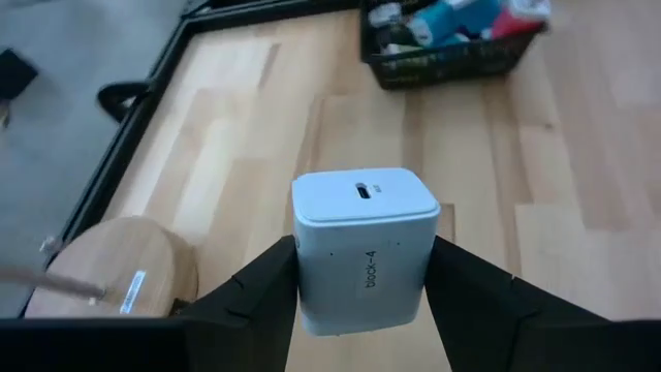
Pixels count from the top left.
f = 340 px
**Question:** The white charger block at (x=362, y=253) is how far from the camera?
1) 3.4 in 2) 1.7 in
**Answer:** 1

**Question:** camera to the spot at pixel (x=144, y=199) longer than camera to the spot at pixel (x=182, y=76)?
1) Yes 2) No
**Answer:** 2

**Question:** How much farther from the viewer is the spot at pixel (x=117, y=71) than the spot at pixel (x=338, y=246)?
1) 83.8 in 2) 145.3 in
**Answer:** 1

